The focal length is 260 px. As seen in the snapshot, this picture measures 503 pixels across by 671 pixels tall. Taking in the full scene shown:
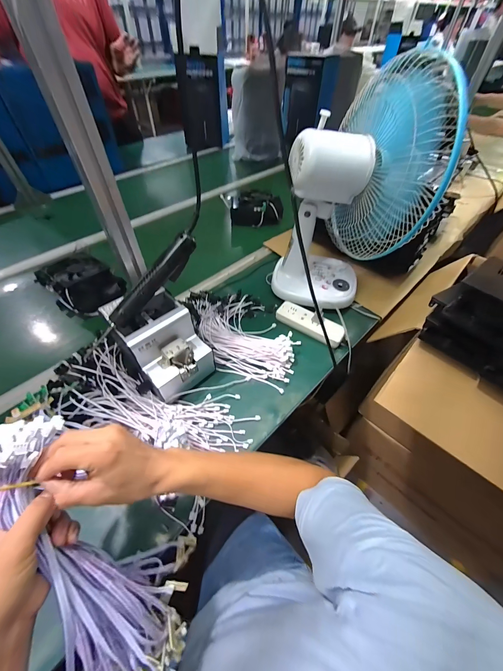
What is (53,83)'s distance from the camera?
1.042ft

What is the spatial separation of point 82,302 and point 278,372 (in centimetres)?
50.8

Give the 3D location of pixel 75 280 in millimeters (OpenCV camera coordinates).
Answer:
(-439, -136, 656)

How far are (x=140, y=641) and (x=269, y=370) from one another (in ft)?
1.347

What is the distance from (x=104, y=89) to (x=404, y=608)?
1.984 m

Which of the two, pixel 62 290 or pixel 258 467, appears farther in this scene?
pixel 62 290

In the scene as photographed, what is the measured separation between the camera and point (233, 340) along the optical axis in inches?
23.48

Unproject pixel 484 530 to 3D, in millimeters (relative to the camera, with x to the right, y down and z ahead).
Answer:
(1025, 854, 1156)

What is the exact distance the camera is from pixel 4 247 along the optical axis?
44.63 inches

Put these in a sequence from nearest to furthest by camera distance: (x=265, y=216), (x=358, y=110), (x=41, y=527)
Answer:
(x=41, y=527) → (x=358, y=110) → (x=265, y=216)

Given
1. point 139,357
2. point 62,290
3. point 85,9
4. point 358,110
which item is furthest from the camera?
point 85,9

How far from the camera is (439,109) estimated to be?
0.435m

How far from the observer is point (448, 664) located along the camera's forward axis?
0.150 metres

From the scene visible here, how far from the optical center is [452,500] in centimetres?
126.7

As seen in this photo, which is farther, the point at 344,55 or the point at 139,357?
the point at 344,55

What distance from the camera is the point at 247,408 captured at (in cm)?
52.0

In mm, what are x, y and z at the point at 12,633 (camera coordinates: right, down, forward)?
(-196, 244, 216)

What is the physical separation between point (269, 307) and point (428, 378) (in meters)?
0.376

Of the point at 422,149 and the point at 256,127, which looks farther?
the point at 256,127

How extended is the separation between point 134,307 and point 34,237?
3.704ft

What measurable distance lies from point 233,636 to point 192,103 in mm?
1860

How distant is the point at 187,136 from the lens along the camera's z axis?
4.775ft

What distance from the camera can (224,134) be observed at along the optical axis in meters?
1.478
